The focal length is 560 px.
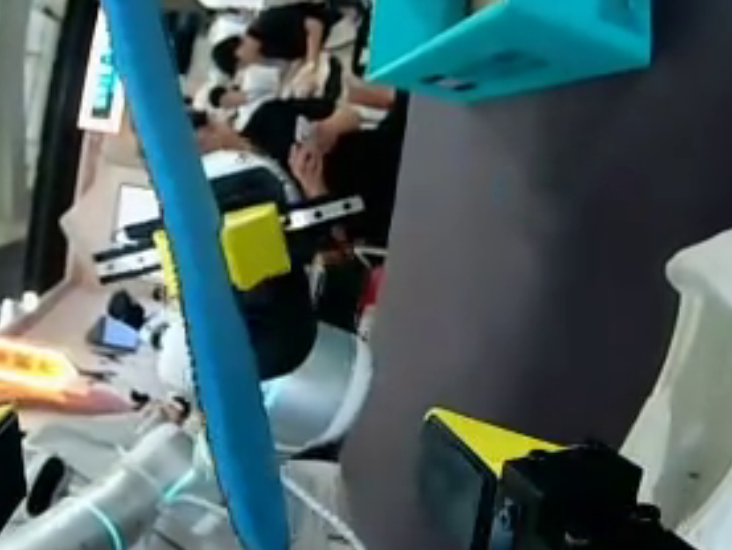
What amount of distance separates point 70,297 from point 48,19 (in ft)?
12.149

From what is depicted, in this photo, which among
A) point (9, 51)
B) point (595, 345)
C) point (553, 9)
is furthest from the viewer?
point (9, 51)

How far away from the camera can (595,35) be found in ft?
1.171

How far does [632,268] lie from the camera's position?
1.301 ft

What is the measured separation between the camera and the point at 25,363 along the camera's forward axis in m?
4.322

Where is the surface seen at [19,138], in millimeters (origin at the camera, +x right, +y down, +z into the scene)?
(-4255, -1672, 5797)

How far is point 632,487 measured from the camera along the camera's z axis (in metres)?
0.080

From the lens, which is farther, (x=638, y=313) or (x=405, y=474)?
(x=405, y=474)

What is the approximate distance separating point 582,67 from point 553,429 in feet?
0.998

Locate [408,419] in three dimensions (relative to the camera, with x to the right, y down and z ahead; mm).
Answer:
(66, 202, 771)

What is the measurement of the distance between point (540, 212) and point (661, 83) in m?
0.191

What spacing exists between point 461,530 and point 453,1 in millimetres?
714

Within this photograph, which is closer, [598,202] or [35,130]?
[598,202]

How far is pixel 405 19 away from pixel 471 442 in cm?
66.7

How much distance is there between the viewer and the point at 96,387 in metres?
4.138

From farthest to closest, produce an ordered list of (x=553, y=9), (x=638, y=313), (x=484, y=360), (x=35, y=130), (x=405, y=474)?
(x=35, y=130)
(x=405, y=474)
(x=484, y=360)
(x=638, y=313)
(x=553, y=9)

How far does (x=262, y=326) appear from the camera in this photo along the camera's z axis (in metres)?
0.290

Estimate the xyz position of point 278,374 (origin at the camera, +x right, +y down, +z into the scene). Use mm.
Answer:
(-47, 55, 304)

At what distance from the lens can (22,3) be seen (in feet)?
16.356

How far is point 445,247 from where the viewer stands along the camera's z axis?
29.17 inches

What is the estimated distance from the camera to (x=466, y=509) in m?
0.098

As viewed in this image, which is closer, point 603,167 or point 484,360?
point 603,167

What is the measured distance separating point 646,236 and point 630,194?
40 mm
